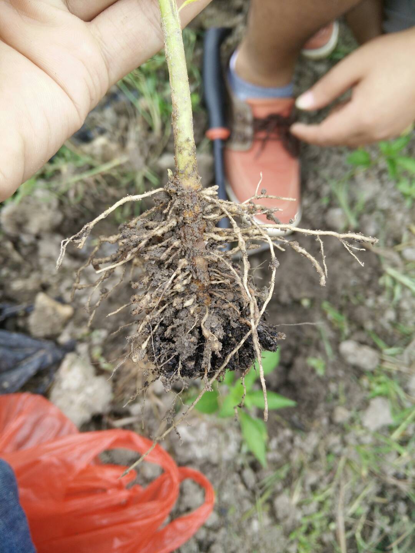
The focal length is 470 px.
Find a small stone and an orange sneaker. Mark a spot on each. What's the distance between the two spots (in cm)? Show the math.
Small stone: pixel (80, 389), depth ≈ 54.1 cm
Orange sneaker: pixel (264, 158), depth ≈ 64.8 cm
Difference across the image ≈ 37.1 cm
Depth difference = 64.8 - 54.1 = 10.7 cm
Total distance = sqrt(difference across the image^2 + depth difference^2) = sqrt(37.1^2 + 10.7^2) = 38.6 cm
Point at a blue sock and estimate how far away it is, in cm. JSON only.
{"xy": [252, 89], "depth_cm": 64.2}
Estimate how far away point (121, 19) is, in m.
0.452
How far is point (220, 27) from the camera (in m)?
0.654
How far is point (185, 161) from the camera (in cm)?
39.8
